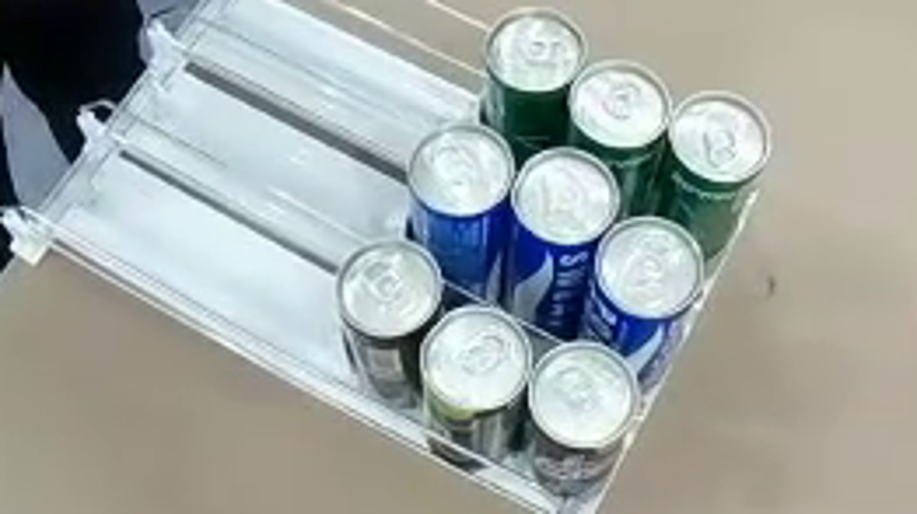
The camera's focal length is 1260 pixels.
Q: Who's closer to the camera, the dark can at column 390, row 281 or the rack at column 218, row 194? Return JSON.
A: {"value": "dark can"}
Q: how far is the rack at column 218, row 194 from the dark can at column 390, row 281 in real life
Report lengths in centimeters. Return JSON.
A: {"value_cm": 19.4}
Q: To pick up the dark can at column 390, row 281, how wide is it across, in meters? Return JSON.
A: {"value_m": 0.043}
